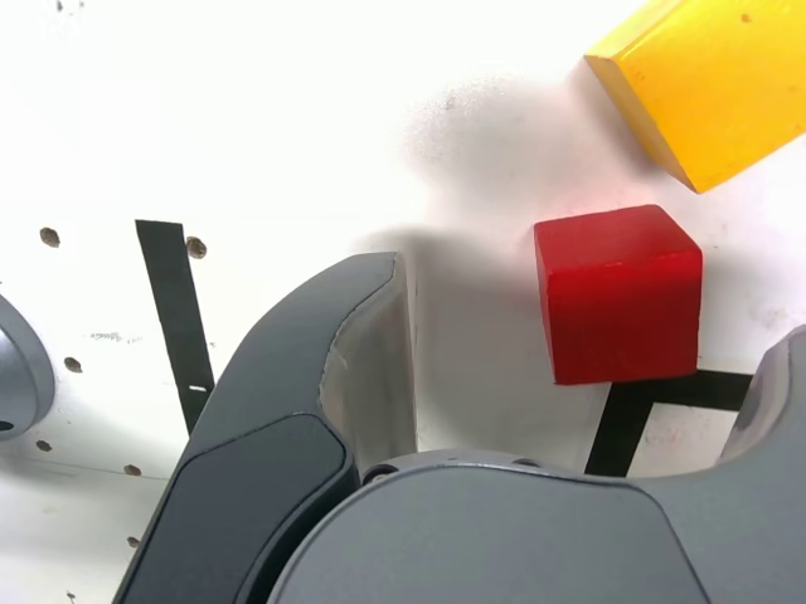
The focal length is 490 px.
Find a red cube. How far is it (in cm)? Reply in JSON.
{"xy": [620, 271], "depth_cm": 12.9}
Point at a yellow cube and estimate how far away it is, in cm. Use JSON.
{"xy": [703, 76], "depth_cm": 10.8}
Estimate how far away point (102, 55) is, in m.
0.16
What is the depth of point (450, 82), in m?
0.15
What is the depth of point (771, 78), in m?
0.11
